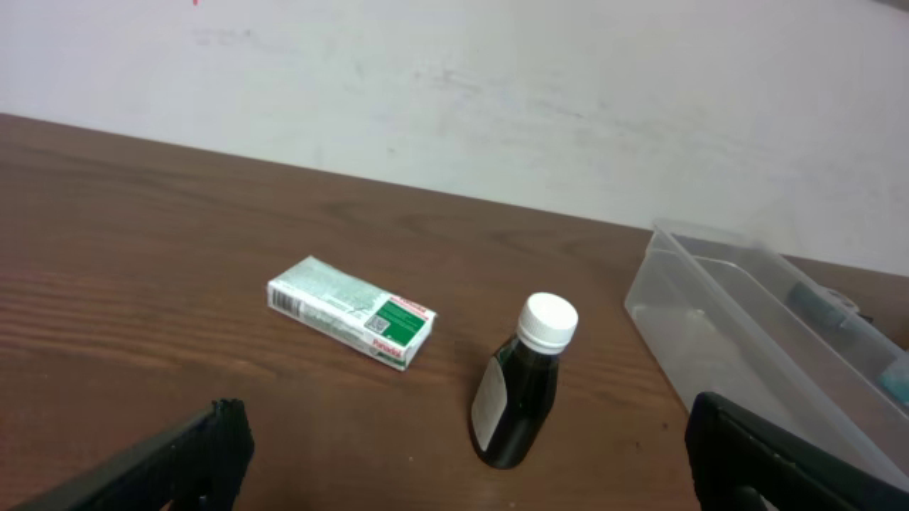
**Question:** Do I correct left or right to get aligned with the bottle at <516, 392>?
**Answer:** Right

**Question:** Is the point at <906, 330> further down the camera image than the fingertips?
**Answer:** No

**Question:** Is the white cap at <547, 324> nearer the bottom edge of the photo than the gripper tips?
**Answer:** No

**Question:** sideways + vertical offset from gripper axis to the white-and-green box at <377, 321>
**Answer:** Left: 0.058 m; down: 0.118 m

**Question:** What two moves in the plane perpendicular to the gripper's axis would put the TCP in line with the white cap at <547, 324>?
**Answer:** Right: 0.048 m; down: 0.066 m

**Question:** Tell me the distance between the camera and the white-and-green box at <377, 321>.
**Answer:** 0.335 m

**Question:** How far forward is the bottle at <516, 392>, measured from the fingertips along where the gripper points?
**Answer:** 0.130 m

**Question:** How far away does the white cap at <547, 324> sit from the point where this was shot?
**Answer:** 0.242 m

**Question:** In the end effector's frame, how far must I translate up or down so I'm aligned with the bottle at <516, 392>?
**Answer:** Down: 0.112 m

